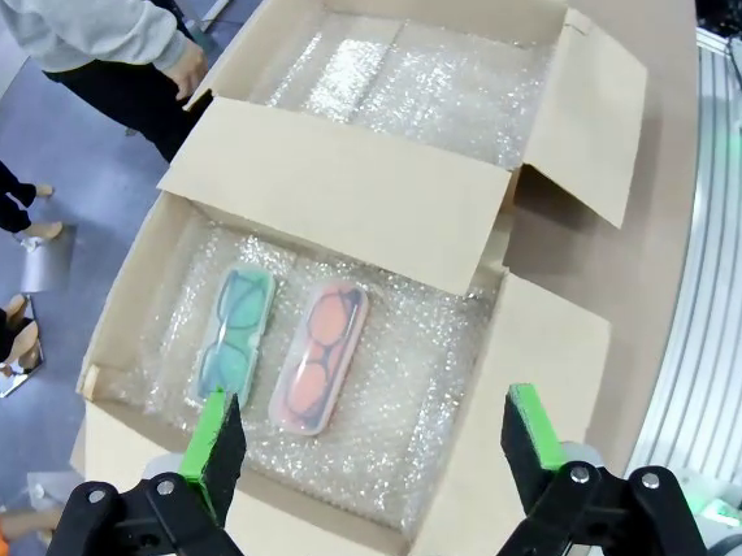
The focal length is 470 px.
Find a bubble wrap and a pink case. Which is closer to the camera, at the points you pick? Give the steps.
Bubble wrap: at (372, 464), depth ≈ 44.4 cm
Pink case: at (320, 353), depth ≈ 49.1 cm
Comparison: 44.4 < 49.1
Closer: bubble wrap
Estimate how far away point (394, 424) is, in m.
0.45
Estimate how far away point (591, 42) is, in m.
0.44
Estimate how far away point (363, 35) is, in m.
0.61
